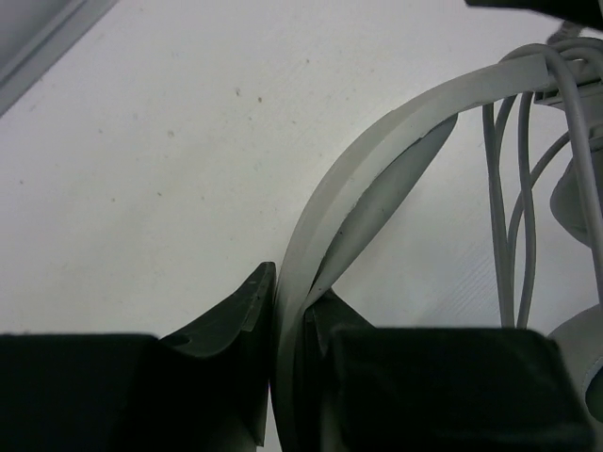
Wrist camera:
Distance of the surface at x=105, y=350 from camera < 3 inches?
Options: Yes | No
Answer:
Yes
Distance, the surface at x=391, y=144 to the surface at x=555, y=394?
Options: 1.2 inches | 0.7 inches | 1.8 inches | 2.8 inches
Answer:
2.8 inches
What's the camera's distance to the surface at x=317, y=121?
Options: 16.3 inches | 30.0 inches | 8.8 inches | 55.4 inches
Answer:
16.3 inches
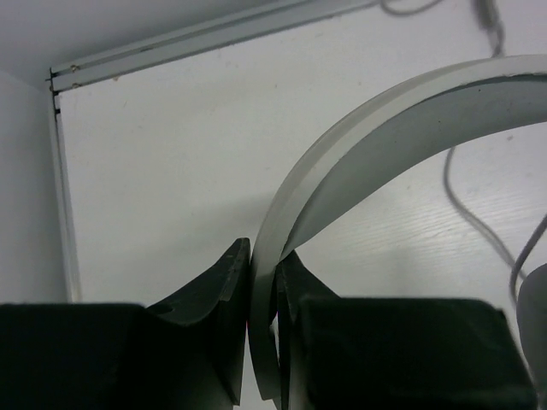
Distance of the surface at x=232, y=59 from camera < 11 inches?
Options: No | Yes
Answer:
No
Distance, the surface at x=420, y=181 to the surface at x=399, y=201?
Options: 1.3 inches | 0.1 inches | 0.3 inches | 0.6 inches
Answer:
1.3 inches
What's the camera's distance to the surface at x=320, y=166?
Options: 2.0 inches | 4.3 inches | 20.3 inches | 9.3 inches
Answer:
4.3 inches
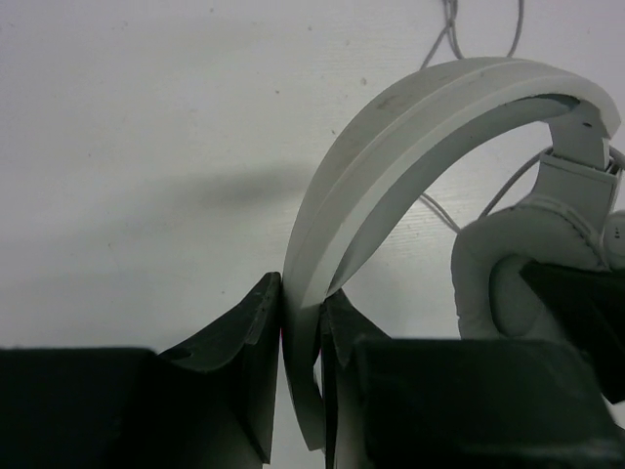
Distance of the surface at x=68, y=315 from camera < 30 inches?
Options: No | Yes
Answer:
Yes
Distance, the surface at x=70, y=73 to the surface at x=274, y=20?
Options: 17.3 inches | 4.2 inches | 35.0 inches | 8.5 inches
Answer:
8.5 inches
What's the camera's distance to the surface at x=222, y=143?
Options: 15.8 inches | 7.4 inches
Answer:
15.8 inches
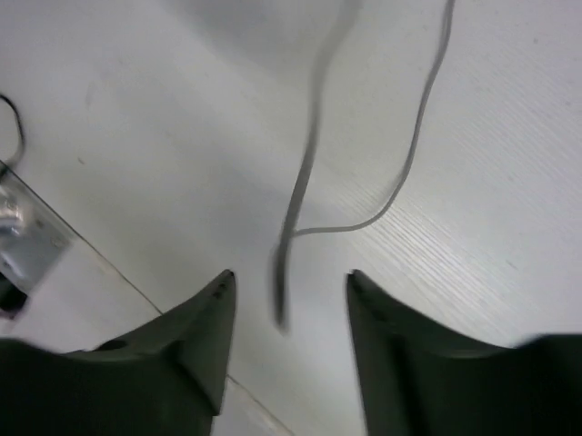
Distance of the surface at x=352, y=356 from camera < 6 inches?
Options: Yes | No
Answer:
No
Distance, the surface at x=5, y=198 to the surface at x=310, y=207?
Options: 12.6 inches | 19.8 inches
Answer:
12.6 inches
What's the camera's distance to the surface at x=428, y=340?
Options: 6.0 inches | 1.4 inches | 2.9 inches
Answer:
2.9 inches
